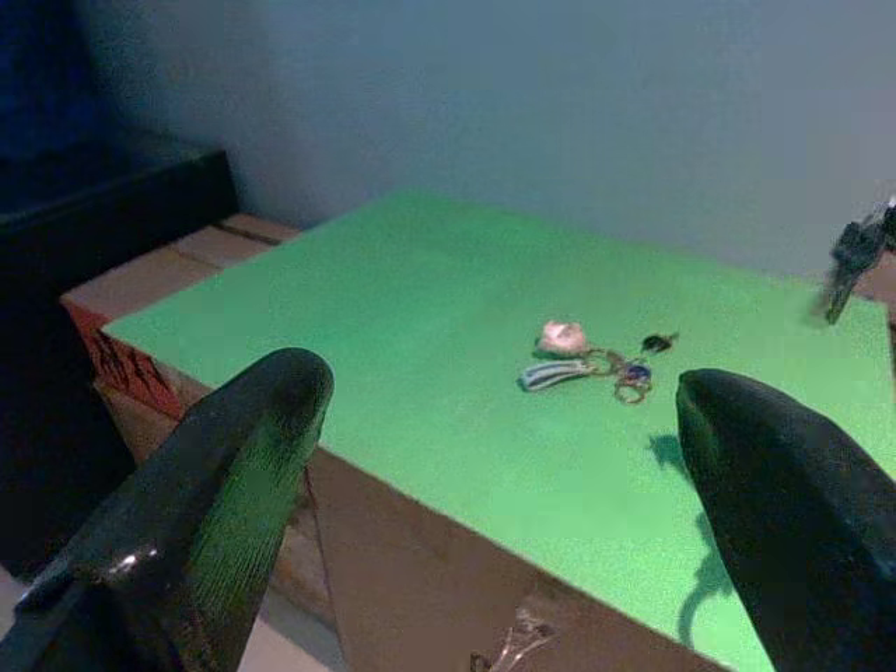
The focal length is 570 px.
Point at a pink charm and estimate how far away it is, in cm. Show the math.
Pixel: (564, 339)
Endpoints: (541, 337), (586, 340)
Size in pixels = √((586 - 541)² + (340 - 337)²) = 45 px
True size ≈ 3.7 cm
Distance = focal length · true size / size in pixels = 570 · 3.7 / 45 = 46.9 cm
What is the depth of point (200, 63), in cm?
83.0
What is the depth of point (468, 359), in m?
0.467
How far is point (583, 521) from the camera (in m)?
0.348
